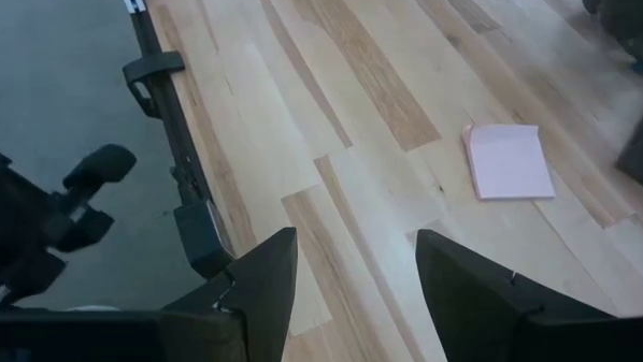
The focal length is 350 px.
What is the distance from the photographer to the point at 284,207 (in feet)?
1.023

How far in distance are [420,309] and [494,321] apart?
0.759ft

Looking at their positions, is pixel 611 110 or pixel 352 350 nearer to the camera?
pixel 352 350

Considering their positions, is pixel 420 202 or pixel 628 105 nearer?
pixel 420 202

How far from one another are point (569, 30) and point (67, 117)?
1537mm

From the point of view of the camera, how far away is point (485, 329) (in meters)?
0.069

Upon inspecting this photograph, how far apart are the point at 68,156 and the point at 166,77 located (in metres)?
1.125

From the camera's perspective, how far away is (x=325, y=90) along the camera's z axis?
1.236 feet

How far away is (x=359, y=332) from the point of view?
268 millimetres

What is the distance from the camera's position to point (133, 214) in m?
1.142

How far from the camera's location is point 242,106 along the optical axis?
1.182ft

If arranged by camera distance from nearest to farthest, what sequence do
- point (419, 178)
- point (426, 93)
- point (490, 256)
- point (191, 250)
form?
point (191, 250) → point (490, 256) → point (419, 178) → point (426, 93)

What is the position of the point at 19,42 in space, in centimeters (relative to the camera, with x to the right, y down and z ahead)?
(-126.1, -58.0, 145.8)

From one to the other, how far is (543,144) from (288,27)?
1.033 ft

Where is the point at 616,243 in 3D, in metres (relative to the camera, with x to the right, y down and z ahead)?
(0.272, 0.057, 0.314)

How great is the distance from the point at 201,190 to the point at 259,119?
9.3 cm

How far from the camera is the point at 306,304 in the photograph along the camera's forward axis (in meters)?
0.276

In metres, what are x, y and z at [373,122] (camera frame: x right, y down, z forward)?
(0.054, -0.060, 0.361)

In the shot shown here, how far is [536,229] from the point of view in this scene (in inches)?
12.46

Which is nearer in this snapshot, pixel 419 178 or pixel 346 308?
pixel 346 308

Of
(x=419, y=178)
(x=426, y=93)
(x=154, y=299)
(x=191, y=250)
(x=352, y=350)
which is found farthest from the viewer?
(x=154, y=299)

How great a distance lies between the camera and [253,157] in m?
0.334

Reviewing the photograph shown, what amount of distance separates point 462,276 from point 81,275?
4.115 feet
